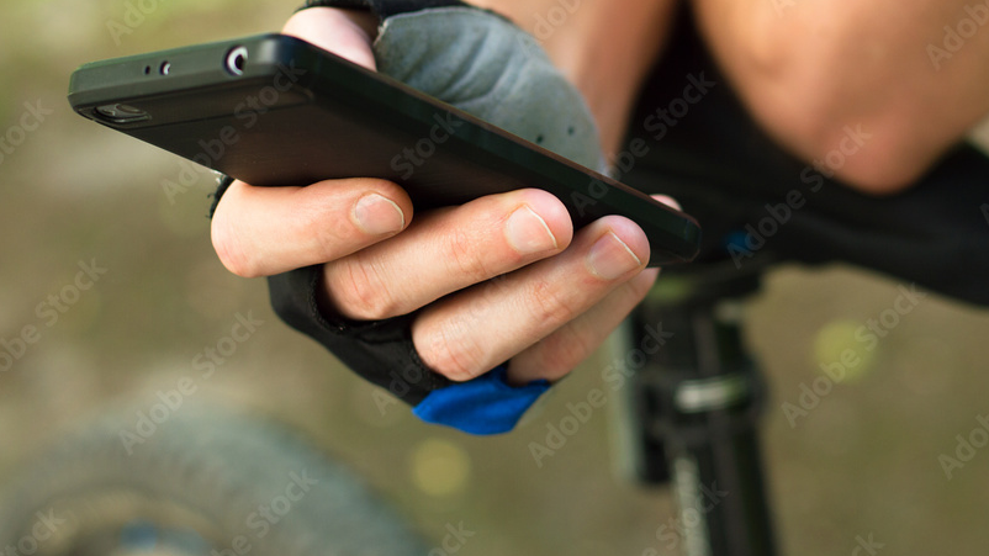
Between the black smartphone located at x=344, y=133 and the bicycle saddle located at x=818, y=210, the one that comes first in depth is the black smartphone.
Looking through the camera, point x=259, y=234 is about 27.0 centimetres away.
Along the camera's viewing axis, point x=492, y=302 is 27.6 centimetres out.
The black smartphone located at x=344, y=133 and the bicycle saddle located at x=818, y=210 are 18.4 centimetres apart.
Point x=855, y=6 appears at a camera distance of 32.1 centimetres.
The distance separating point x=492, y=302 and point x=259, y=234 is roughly 5.3 centimetres.
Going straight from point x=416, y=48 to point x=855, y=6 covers 11.5 centimetres.
